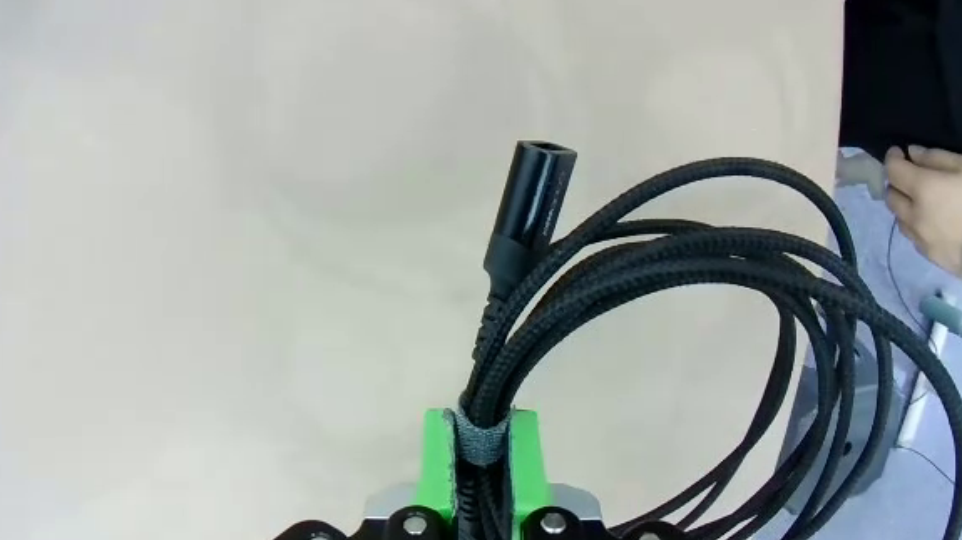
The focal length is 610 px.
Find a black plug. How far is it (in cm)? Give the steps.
Location: (524, 206)
Edge pixels: (504, 298), (548, 144)
Apparent size = √((548 − 504)² + (298 − 144)²) = 160 px
Physical size ≈ 3.4 cm
Depth = focal length × physical size / apparent size = 610 × 3.4 / 160 = 13.0 cm
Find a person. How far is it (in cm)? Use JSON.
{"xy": [946, 213], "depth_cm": 31.7}
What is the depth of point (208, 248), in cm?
26.1
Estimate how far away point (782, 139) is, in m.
0.25
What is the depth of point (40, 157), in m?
0.24
